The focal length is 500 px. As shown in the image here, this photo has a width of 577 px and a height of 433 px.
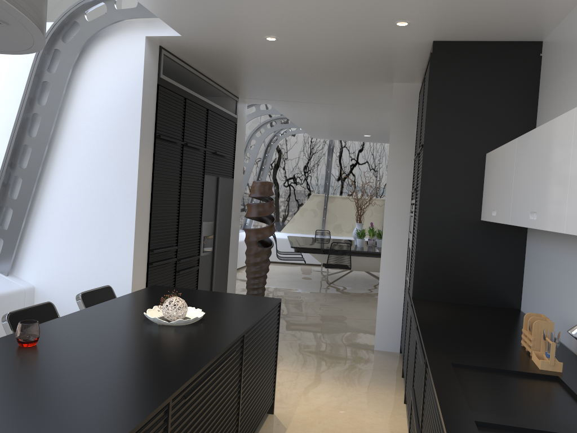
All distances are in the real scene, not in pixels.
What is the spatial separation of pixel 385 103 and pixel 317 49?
236 cm

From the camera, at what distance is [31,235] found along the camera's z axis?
4.60 metres

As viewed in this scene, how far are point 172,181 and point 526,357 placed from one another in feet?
11.7

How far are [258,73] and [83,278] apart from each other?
8.92ft

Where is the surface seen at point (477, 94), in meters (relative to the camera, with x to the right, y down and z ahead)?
(1.46, -0.94, 3.86)

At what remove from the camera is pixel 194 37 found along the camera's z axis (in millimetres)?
4251

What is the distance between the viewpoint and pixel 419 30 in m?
3.72

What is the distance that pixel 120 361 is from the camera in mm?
2113

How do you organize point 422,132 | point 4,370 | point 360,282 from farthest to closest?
point 360,282 > point 422,132 > point 4,370

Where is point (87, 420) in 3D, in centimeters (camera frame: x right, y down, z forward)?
(-63, 64, 156)

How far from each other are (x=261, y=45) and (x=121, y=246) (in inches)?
84.2

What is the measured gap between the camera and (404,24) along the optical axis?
360cm

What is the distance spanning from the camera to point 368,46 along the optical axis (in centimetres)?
418

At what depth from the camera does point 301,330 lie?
609cm

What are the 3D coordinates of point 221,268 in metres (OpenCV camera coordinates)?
(-0.88, 0.67, 6.54)

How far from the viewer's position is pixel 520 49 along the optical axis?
3.80 meters

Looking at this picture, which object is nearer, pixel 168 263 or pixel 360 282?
pixel 168 263

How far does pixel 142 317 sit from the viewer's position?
9.39ft

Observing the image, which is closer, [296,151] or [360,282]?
[360,282]

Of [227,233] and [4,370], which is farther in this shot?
[227,233]

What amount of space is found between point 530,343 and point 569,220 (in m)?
0.90

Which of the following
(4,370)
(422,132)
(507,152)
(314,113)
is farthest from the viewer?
(314,113)

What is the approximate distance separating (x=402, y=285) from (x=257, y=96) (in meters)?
3.09
